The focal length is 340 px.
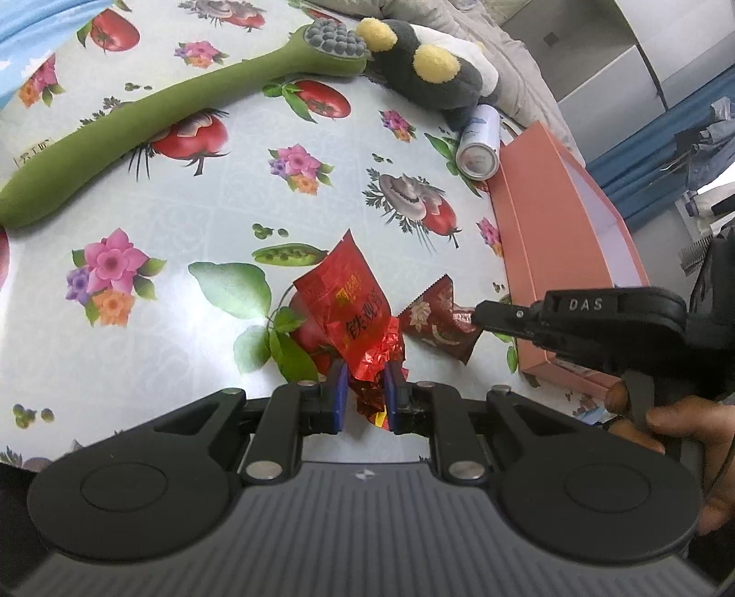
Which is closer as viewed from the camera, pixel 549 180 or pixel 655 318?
pixel 655 318

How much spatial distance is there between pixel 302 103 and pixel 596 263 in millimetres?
332

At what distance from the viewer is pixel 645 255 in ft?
6.049

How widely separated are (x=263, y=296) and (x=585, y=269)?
291 mm

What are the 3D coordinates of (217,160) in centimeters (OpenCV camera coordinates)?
(-11.0, -9.4, 22.4)

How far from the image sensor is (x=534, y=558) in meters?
0.035

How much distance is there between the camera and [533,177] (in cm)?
39.2

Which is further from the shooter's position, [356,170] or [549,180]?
[549,180]

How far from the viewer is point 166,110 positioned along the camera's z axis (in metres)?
0.189

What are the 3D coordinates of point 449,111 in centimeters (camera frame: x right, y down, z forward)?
(13.0, -27.7, 47.8)

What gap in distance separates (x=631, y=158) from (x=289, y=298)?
2746mm

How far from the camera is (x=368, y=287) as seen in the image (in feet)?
0.559

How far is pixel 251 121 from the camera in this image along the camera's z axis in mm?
260

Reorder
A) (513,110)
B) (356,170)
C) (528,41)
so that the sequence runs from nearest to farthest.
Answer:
(356,170), (513,110), (528,41)

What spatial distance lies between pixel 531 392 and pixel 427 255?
18.2cm

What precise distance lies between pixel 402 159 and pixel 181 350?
0.986 ft

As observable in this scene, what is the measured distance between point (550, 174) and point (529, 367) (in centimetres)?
23.6

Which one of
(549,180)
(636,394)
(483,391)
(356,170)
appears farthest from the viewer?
(549,180)

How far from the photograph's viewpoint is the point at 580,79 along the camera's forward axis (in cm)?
148.4

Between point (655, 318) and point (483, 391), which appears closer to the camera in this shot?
point (655, 318)

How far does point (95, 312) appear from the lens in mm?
140

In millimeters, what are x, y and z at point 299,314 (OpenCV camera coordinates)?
(-41, 16, 211)

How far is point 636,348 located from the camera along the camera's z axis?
14.6cm
